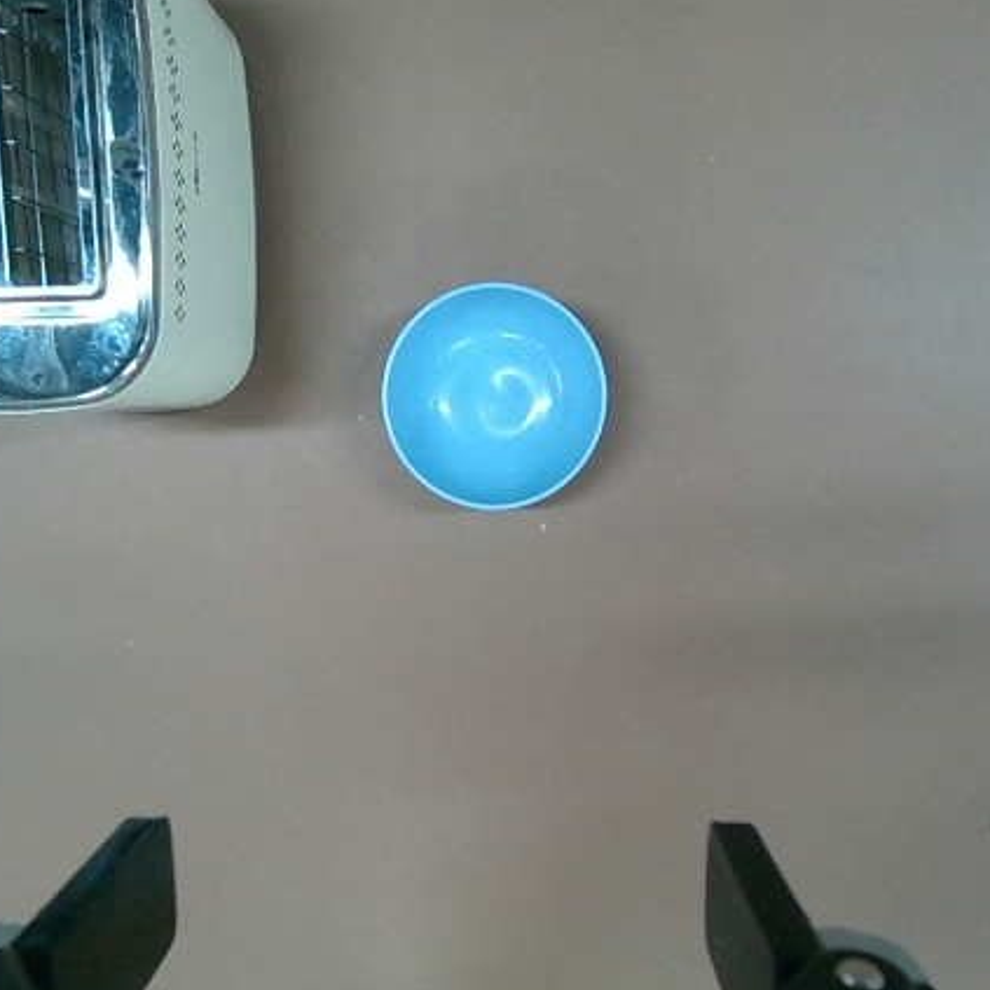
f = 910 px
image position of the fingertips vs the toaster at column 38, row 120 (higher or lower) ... Lower
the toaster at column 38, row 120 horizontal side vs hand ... Left
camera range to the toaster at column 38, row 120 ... 0.44 meters
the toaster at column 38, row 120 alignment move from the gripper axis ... Left by 0.22 meters, then up by 0.24 meters
